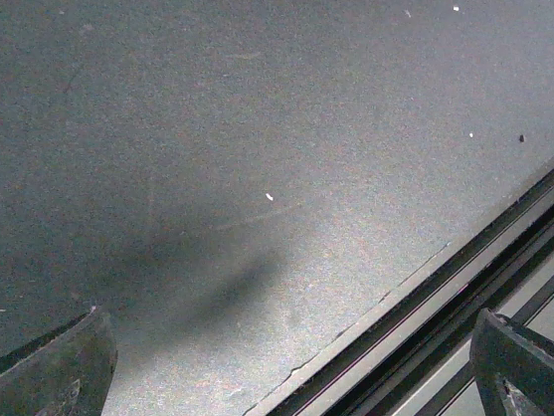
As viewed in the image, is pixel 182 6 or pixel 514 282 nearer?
pixel 182 6

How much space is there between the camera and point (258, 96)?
0.148 metres

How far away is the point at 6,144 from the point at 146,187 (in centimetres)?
4.3

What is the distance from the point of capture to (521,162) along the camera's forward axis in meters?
0.195

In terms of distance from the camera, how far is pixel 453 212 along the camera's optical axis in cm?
18.0

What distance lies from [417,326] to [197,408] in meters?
0.100

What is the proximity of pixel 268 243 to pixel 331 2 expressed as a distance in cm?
10.2

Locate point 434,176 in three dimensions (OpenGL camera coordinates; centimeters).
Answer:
(7.2, 1.4, -17.6)

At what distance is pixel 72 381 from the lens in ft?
0.268

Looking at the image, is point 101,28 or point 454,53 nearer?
point 101,28

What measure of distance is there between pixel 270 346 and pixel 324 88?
0.342 feet

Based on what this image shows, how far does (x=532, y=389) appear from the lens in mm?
71

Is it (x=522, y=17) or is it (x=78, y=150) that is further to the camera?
(x=522, y=17)

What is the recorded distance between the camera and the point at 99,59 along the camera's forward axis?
0.424 ft

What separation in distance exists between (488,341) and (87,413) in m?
0.090

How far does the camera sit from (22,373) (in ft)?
0.219

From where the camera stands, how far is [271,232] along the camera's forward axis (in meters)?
0.150

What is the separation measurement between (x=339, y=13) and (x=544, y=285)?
0.172m

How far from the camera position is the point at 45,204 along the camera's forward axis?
12.5 centimetres

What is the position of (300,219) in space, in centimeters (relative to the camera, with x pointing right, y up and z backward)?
(1.0, -0.4, -15.4)

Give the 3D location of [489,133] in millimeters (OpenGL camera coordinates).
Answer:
(105, 37, -187)
